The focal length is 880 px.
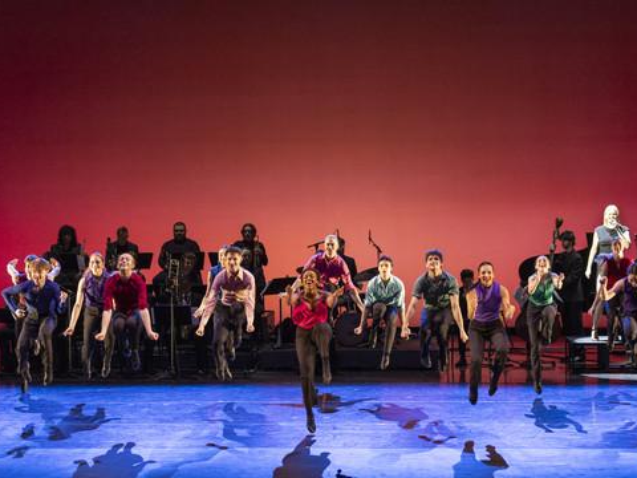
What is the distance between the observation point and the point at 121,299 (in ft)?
35.2

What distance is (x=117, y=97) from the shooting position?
15577 mm

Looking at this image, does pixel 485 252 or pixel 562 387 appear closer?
pixel 562 387

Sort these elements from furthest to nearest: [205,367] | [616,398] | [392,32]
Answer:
[392,32], [205,367], [616,398]

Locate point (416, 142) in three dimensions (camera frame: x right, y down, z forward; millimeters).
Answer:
(1692, -1668, 15216)

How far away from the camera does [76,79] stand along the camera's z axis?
51.1 ft

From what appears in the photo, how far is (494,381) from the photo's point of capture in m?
8.89

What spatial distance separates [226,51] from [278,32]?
37.9 inches

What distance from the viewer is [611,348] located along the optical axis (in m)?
10.8

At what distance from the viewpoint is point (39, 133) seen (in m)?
15.7

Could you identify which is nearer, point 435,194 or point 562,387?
point 562,387

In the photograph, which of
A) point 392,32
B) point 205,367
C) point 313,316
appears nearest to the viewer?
point 313,316

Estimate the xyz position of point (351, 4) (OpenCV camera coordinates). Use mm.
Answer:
(563, -4053, 15204)

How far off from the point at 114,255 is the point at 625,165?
8595mm

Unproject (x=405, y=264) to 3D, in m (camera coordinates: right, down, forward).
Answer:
(1.49, 0.44, 15.08)

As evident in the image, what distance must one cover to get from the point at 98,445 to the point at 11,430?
1187mm

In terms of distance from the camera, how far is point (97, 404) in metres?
9.97

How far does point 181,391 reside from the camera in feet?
35.6

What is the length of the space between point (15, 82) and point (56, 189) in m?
2.01

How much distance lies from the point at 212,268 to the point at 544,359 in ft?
17.0

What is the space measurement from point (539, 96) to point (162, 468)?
10.3 metres

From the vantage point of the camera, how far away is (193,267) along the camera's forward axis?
12500 millimetres

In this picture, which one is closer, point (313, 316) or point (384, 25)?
point (313, 316)
